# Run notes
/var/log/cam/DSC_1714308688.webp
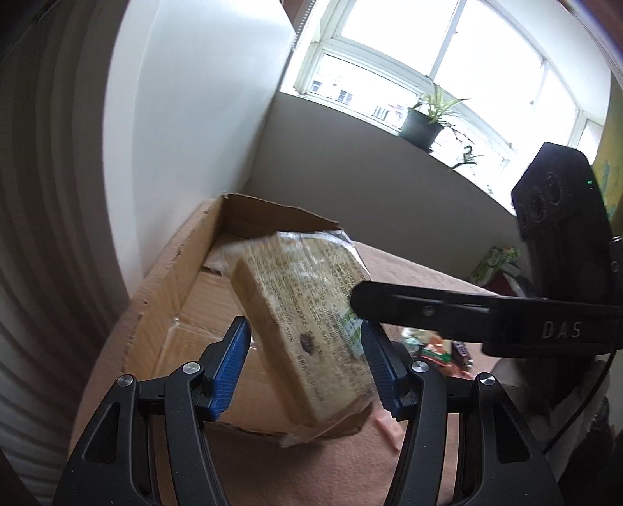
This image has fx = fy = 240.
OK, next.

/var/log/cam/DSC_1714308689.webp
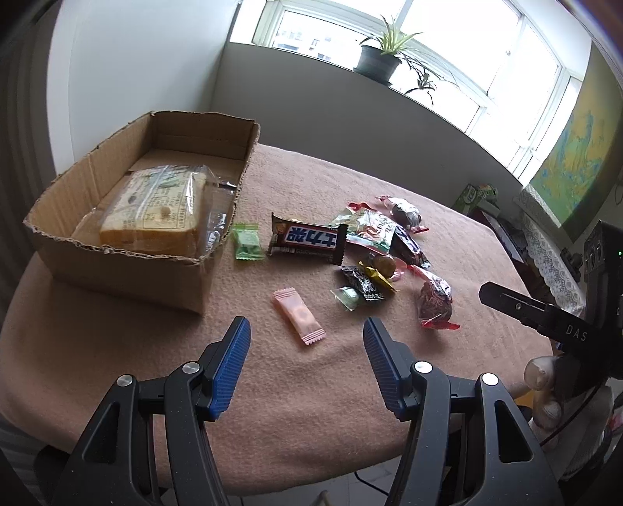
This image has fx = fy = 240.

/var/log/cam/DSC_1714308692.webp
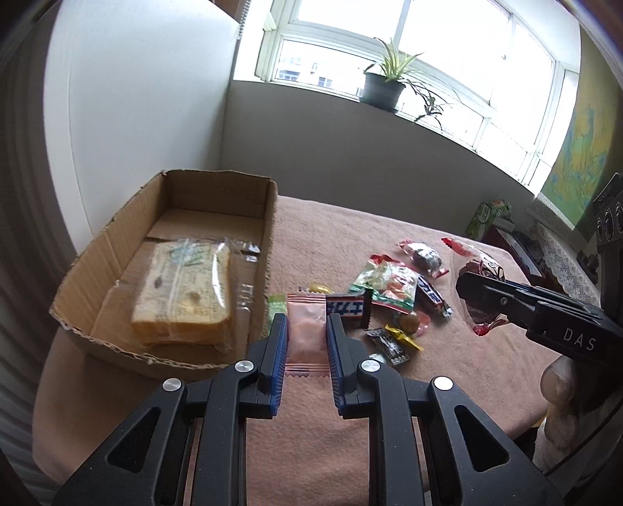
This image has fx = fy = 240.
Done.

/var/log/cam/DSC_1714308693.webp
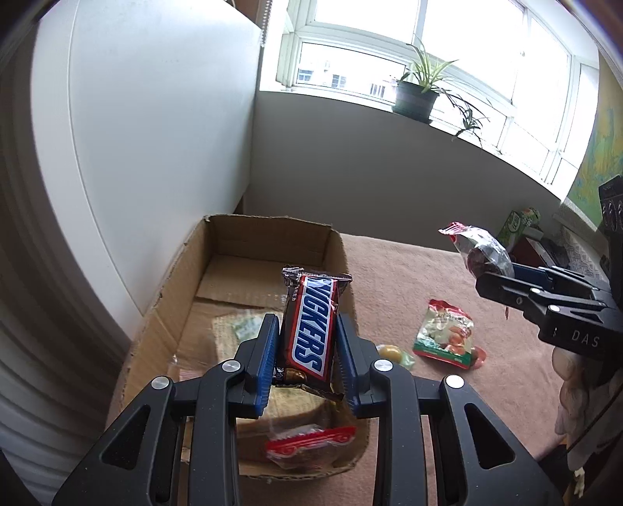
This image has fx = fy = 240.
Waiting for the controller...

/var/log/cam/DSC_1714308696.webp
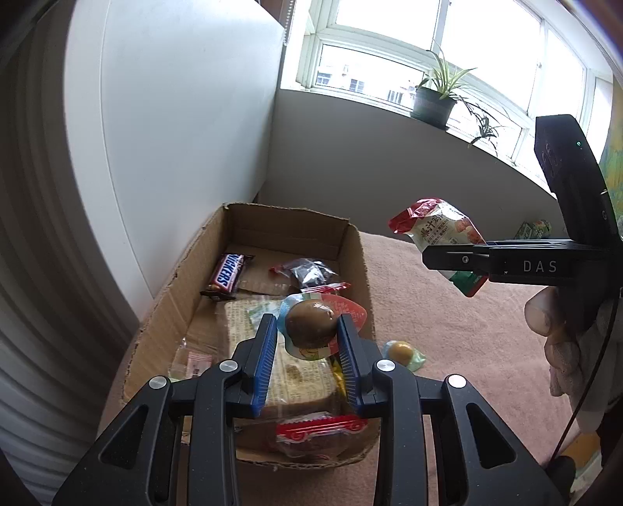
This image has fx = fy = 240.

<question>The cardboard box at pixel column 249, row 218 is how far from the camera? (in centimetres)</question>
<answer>29.1cm.</answer>
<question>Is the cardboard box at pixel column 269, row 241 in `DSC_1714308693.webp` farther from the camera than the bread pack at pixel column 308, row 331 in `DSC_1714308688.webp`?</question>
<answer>Yes.</answer>
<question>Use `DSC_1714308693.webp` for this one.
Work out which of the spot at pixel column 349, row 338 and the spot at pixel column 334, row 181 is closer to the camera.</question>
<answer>The spot at pixel column 349, row 338.</answer>
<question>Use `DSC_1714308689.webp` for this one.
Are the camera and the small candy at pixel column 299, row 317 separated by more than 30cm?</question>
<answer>No.</answer>
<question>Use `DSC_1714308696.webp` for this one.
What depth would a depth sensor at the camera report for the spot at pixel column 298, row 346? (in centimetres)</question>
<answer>11.4cm.</answer>
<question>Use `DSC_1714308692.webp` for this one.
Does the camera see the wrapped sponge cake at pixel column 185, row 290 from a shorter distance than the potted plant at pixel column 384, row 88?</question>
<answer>Yes.</answer>
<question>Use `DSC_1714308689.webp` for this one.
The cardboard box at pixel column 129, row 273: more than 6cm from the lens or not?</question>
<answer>Yes.</answer>
